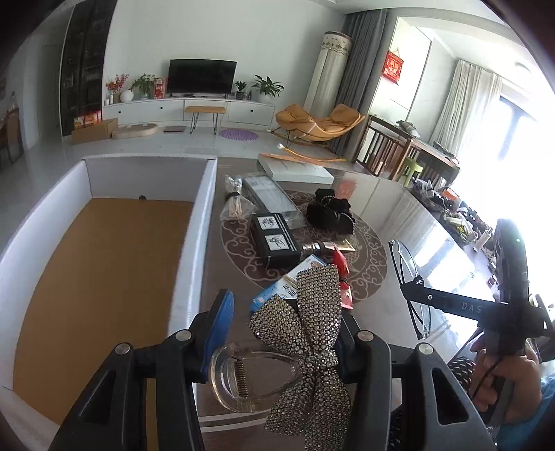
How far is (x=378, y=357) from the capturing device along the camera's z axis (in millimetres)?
64

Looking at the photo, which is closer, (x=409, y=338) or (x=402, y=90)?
(x=409, y=338)

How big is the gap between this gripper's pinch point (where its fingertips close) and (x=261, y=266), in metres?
0.209

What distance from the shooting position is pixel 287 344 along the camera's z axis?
0.290 feet

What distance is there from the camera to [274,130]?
2406mm

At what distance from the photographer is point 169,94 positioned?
2.087 metres

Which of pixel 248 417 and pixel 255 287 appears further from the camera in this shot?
pixel 255 287

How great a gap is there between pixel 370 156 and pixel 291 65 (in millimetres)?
1655

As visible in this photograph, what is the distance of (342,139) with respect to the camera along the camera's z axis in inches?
97.00

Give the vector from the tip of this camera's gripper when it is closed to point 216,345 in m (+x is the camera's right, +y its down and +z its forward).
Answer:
(-0.024, 0.012, -0.046)

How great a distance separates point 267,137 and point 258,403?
2.715m

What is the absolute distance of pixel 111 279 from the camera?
0.250m

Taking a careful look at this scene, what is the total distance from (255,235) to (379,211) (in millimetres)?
423

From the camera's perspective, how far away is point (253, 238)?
1.240 feet

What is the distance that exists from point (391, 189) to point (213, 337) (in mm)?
899

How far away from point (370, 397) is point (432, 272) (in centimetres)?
54.4

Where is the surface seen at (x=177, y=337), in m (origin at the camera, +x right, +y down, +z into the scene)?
(-0.039, 0.040, 0.075)

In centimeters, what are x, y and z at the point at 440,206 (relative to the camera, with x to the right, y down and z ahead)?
(90.2, -18.2, 87.4)

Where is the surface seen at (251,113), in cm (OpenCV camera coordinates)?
(-26.8, -168.6, 247.0)

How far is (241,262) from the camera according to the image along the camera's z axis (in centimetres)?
33.6

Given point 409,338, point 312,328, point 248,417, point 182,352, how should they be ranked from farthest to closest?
point 409,338
point 248,417
point 312,328
point 182,352

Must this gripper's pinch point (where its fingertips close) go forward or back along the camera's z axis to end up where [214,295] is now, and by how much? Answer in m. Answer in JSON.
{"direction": "forward", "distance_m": 0.152}

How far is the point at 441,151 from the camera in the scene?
6.624ft

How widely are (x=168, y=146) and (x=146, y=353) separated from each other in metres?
2.256

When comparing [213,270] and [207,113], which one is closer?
[213,270]

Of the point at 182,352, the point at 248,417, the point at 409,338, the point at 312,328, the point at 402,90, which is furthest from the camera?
the point at 402,90

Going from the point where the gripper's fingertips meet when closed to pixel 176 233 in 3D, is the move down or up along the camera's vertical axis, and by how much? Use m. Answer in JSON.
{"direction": "up", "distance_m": 0.046}
